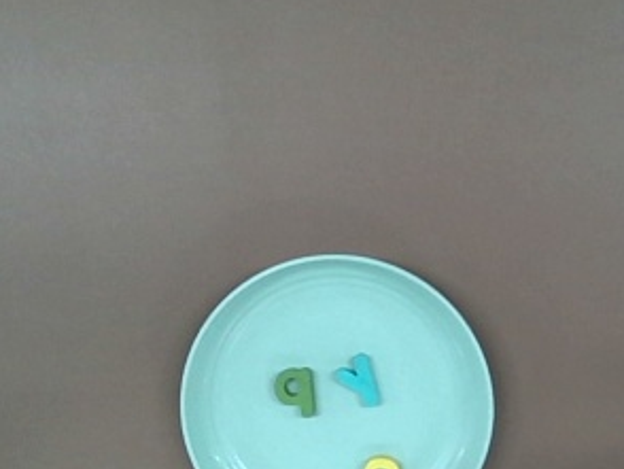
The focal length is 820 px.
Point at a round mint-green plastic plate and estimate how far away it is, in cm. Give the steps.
Location: (276, 465)
Endpoints: (181, 407), (493, 407)
Size in pixels = 493 - 181 = 312 px
Physical size ~ 19.9 cm
Distance from the camera = focal length * physical size / size in pixels = 820 * 19.9 / 312 = 52.3 cm
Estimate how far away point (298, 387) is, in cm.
53.8
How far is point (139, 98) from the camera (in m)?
0.520
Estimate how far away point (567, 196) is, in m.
0.520
